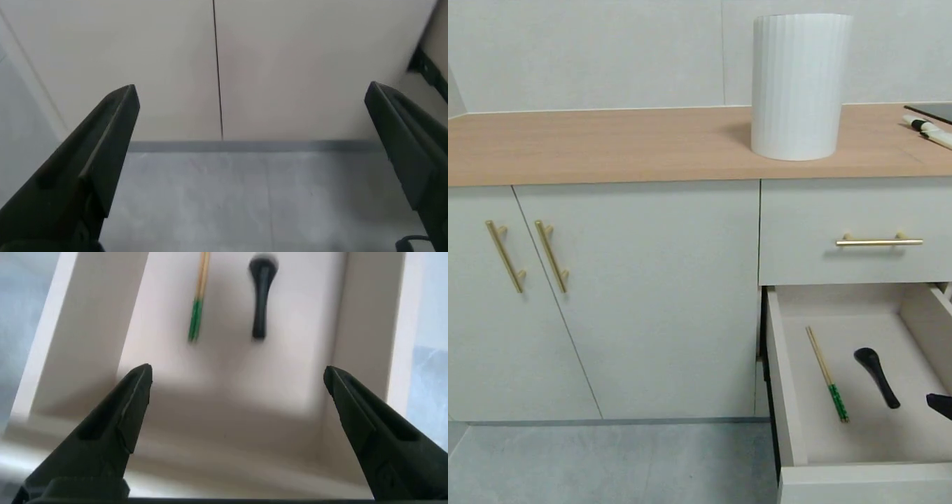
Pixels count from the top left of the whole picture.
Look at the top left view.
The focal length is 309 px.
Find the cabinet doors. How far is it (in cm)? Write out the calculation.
Position in the image: (309, 18)
Endpoints: (218, 36), (420, 36)
Span in pixels = 420 - 218 = 202 px
Physical span ≈ 40.8 cm
Distance from the camera = focal length · physical span / span in pixels = 309 · 40.8 / 202 = 62.4 cm
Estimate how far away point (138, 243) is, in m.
0.74
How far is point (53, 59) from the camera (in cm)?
64.3
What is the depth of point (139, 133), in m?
0.81
